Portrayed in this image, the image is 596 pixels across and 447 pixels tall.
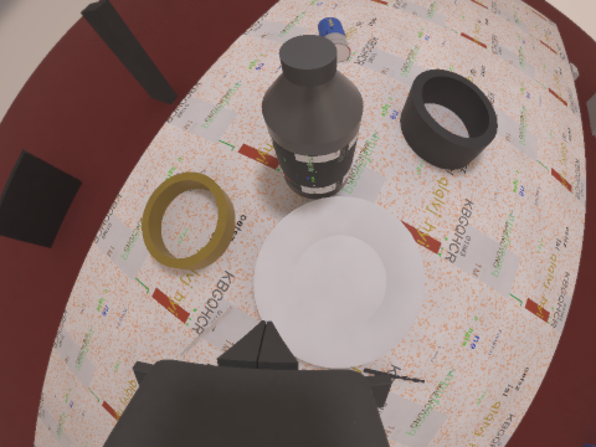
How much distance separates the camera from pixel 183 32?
1523 mm

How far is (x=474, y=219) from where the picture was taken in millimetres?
231

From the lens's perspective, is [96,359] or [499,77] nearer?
[96,359]

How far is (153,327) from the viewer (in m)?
0.231

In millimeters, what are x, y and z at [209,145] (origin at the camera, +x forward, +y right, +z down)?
(274, -97, -86)

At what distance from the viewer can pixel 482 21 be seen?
304mm

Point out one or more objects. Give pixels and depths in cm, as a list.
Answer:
- battery (335, 35): 26.1 cm
- bottle (313, 117): 14.1 cm
- plate (339, 281): 22.6 cm

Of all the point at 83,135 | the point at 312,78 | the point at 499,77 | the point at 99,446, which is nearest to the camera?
the point at 312,78

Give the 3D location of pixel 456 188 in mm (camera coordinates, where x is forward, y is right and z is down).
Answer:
(240, 163, -36)

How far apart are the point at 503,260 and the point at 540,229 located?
76 millimetres

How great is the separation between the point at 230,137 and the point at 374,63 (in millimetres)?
201

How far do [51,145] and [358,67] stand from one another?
237.4 centimetres

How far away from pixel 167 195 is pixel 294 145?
0.161 metres

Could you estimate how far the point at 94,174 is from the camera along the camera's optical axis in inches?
50.34

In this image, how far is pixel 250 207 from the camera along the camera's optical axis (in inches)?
9.93

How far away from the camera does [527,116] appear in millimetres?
253

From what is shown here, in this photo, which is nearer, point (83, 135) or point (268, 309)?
point (268, 309)

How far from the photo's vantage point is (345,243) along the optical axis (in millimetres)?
233
